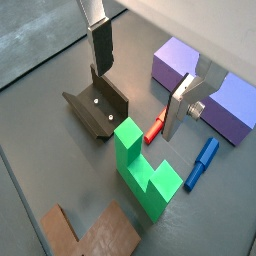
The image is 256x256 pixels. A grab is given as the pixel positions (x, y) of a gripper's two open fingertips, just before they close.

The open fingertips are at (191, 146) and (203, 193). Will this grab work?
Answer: Yes

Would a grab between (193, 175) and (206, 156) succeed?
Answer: No

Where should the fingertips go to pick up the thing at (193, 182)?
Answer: [[190, 155], [210, 175]]

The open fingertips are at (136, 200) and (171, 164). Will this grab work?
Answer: Yes

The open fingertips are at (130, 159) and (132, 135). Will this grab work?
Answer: No

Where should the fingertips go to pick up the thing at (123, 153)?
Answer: [[116, 177], [154, 141]]

